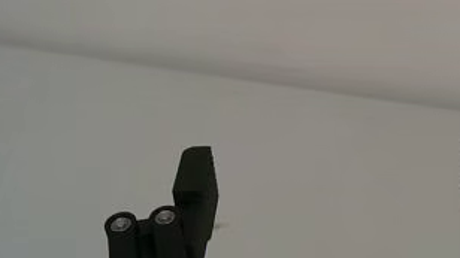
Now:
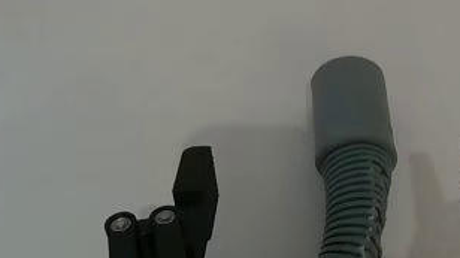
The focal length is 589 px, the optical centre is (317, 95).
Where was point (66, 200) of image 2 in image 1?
out of view
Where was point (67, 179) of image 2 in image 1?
out of view
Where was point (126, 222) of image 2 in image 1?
on the gripper
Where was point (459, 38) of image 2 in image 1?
out of view
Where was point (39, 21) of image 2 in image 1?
out of view
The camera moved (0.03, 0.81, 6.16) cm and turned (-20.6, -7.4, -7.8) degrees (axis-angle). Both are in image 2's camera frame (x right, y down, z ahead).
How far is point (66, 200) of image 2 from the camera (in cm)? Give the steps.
Match in image 1: out of view, so can't triangulate
Estimated depth ≈ 18.5 cm
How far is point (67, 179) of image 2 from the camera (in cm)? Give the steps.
Match in image 1: out of view, so can't triangulate
Estimated depth ≈ 18.9 cm
